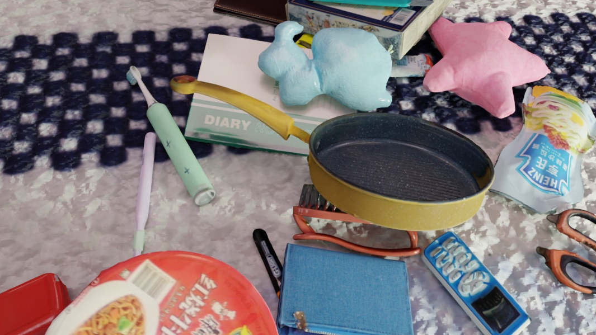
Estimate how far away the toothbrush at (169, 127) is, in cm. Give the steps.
Edge pixels: (130, 67), (208, 203)
Actual span across the line of sight ≈ 19.0 cm
Apparent span = √((208 − 130)² + (203 − 67)²) = 157 px
Focal length ≈ 510 px
Distance from the camera = focal length × actual span ÷ apparent span = 510 × 19.0 ÷ 157 = 61.7 cm
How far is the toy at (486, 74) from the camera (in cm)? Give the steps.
Edge pixels: (428, 71), (550, 71)
Actual span across the line of sight ≈ 16.6 cm
Apparent span = 550 − 428 = 122 px
Distance from the camera = focal length × actual span ÷ apparent span = 510 × 16.6 ÷ 122 = 69.4 cm
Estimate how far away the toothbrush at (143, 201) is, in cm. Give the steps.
Edge pixels: (151, 132), (137, 255)
Actual span across the line of sight ≈ 13.7 cm
Apparent span = √((151 − 137)² + (255 − 132)²) = 124 px
Distance from the camera = focal length × actual span ÷ apparent span = 510 × 13.7 ÷ 124 = 56.3 cm
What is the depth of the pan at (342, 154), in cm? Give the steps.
Edge pixels: (175, 91), (482, 148)
Actual span across the line of sight ≈ 33.8 cm
Apparent span = √((482 − 175)² + (148 − 91)²) = 312 px
Distance from the camera = focal length × actual span ÷ apparent span = 510 × 33.8 ÷ 312 = 55.2 cm
